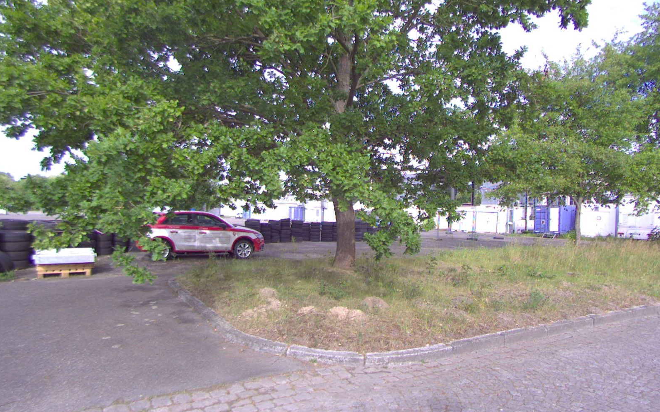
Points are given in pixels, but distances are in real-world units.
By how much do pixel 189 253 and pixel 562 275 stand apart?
10539 millimetres

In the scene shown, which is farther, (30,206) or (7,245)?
(7,245)

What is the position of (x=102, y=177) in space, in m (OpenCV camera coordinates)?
(-2.33, -0.28, 4.21)

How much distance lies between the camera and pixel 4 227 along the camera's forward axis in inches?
390

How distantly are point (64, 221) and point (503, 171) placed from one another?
5.96m

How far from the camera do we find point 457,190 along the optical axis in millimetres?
10639

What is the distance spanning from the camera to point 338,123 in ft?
19.0

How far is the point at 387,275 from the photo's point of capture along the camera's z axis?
797cm

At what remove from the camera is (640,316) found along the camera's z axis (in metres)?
7.02

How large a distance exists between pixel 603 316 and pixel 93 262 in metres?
11.3

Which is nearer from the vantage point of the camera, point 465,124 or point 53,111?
point 53,111

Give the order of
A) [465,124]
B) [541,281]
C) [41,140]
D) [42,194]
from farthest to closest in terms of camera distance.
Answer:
[541,281] → [465,124] → [41,140] → [42,194]

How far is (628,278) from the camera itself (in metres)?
8.78

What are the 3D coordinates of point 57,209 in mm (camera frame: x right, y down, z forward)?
(-3083, 46, 4654)

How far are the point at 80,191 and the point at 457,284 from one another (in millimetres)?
6179

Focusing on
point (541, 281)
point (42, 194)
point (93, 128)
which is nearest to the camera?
point (93, 128)

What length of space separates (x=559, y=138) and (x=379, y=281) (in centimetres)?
1219

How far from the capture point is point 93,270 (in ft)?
31.6

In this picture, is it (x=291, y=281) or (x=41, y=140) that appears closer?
(x=41, y=140)

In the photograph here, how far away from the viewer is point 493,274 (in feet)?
29.6

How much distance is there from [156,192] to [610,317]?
7.16 meters

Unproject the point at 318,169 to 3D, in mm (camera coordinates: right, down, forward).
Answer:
(-129, -385, 4512)

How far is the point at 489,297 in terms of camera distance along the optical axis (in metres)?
6.47
